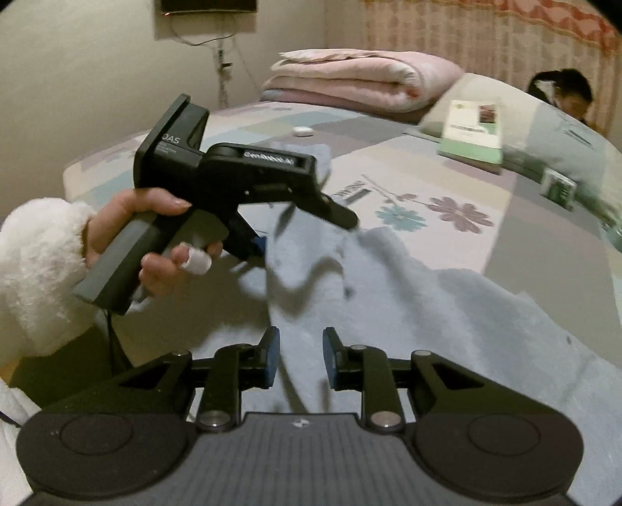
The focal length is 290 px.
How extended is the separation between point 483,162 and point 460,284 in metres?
0.494

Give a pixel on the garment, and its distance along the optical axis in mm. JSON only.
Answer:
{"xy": [388, 311], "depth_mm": 247}

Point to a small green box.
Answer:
(558, 189)

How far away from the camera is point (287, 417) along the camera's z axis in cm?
5.8

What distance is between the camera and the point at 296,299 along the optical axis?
9.79 inches

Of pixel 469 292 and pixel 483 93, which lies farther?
pixel 483 93

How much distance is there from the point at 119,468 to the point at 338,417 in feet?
0.155

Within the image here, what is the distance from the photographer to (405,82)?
0.787m

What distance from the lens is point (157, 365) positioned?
79 mm

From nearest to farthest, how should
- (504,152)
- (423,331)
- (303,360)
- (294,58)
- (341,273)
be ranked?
(303,360)
(423,331)
(341,273)
(504,152)
(294,58)

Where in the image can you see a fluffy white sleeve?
(39, 272)

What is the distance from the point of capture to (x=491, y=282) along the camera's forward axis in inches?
9.88

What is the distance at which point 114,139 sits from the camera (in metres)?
1.312

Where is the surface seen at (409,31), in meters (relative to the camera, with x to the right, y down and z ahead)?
(0.924, -2.033, 1.735)

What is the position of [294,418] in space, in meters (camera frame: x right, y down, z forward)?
(-0.002, 0.033, 0.058)

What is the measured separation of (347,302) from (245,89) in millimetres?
2112

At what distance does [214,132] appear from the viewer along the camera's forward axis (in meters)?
0.812

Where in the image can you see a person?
(567, 93)

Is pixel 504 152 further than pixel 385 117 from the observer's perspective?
No

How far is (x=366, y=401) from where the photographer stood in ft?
0.212

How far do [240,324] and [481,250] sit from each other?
0.309 meters

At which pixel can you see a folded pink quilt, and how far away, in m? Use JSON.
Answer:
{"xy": [358, 81], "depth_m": 0.941}
